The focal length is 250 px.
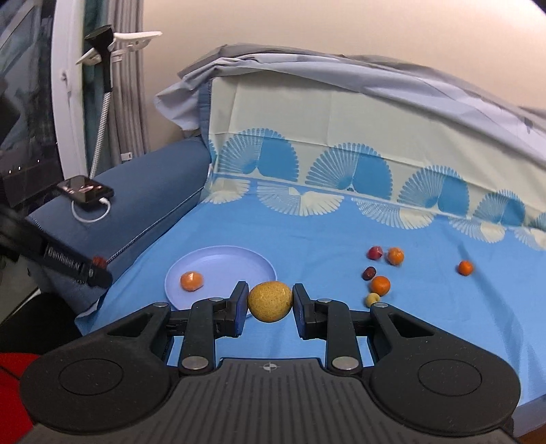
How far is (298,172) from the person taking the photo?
30.82 inches

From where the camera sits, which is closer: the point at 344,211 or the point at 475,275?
the point at 475,275

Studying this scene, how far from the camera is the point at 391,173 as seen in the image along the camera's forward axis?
0.714 meters

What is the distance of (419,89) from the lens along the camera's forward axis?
0.596 metres

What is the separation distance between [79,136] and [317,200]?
106.8 cm

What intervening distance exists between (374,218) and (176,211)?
0.541 metres

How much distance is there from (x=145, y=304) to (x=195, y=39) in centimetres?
103.9

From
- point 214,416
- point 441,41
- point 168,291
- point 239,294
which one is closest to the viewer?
point 214,416

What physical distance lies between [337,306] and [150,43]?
4.360 feet

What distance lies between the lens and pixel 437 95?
58.7 cm

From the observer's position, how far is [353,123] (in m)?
0.696

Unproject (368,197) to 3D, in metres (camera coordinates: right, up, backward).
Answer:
(0.300, 0.097, -0.752)

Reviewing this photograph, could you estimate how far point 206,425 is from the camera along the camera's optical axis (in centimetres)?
3.6

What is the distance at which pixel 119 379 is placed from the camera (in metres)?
0.044

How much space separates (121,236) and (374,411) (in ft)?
1.712

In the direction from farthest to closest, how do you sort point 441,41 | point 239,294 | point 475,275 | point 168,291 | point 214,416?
point 441,41
point 475,275
point 168,291
point 239,294
point 214,416

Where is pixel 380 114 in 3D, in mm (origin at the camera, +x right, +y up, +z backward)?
(326, 345, -665)

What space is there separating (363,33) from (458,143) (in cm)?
50.3

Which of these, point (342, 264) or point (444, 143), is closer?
point (342, 264)

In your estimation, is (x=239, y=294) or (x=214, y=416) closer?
(x=214, y=416)

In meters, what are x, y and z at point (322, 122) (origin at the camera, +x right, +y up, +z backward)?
(0.153, 0.322, -0.716)

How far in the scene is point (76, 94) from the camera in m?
0.759

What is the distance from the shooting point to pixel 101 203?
40.4 centimetres
